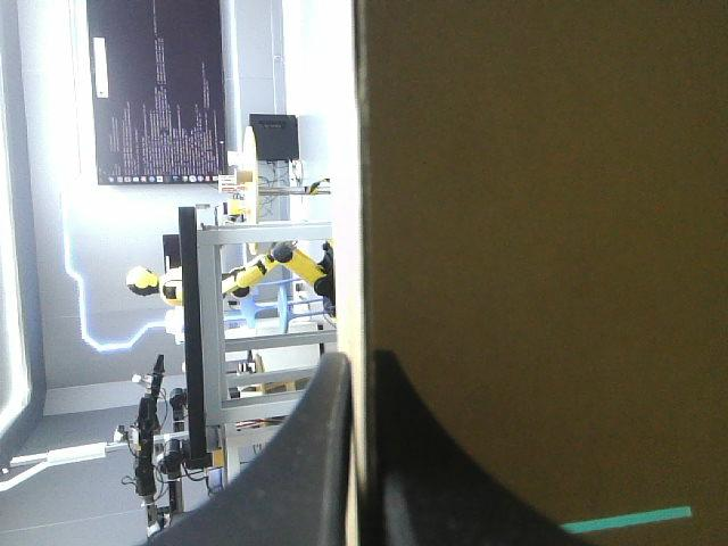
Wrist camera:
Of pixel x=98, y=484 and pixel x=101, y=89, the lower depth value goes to pixel x=98, y=484.
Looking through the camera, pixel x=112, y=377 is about 5.13 m away.
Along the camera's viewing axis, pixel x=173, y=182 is 5.11 m out.
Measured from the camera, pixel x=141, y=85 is 4.97 m away.
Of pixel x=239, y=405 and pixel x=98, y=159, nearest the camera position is pixel x=239, y=405.
